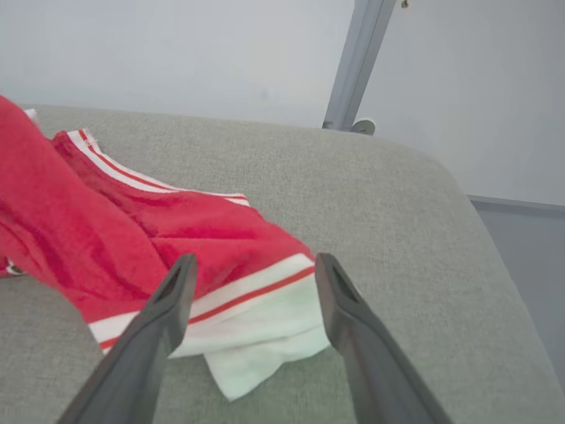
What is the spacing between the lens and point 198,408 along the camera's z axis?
13.5 centimetres

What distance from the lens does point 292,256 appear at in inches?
6.57

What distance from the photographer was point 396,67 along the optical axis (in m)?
0.52

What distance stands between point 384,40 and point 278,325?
0.49 meters

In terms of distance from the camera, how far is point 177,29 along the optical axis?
401 mm

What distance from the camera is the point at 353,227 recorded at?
24.2 cm

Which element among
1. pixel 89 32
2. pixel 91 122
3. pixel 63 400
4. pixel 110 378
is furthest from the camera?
pixel 89 32

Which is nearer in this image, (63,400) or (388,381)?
(388,381)

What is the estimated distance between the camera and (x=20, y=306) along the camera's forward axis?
0.15 m

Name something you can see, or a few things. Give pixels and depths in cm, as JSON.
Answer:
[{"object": "metal post", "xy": [355, 65], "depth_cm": 50.6}]

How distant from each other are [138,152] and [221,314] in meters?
0.18

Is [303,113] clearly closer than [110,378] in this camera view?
No

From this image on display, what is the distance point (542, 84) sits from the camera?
1.793 ft

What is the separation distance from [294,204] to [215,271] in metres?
0.11

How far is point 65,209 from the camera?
147 millimetres

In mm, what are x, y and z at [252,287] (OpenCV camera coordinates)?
(-17, 42, 160)

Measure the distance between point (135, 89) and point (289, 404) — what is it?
1.594ft

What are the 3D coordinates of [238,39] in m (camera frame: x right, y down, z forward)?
(-0.062, -0.238, 0.416)
